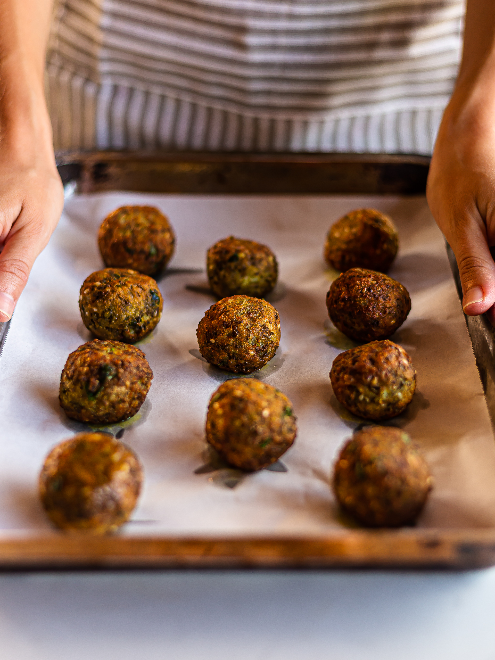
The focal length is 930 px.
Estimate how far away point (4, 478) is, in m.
0.414
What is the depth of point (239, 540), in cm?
34.7
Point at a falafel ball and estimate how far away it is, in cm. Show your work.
Location: (90, 483)
Endpoints: (47, 513), (133, 453)
Apparent span = √((133 - 47)² + (513 - 453)²) = 105 px
Real span ≈ 4.3 cm
Depth = focal length × real span / apparent span = 930 × 4.3 / 105 = 38.1 cm
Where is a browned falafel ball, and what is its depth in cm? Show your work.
Location: (382, 478)
Endpoints: (363, 429), (399, 525)
Apparent span = √((399 - 363)² + (525 - 429)²) = 103 px
Real span ≈ 4.3 cm
Depth = focal length × real span / apparent span = 930 × 4.3 / 103 = 38.8 cm
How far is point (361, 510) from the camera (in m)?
0.388
